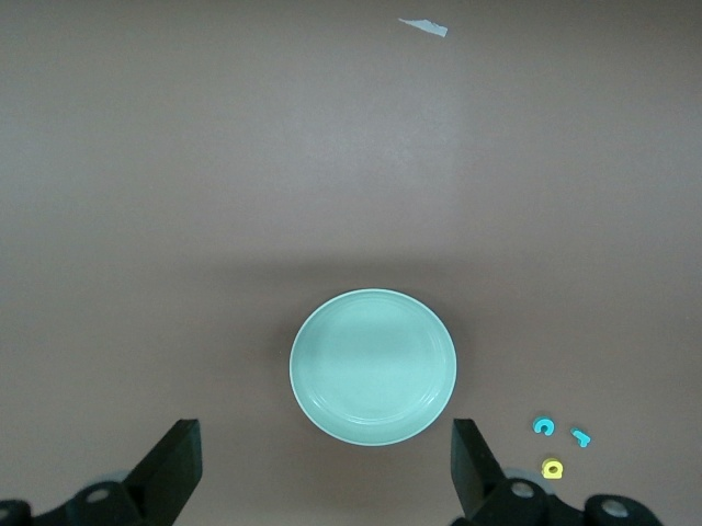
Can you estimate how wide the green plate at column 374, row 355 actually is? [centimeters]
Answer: 19.7
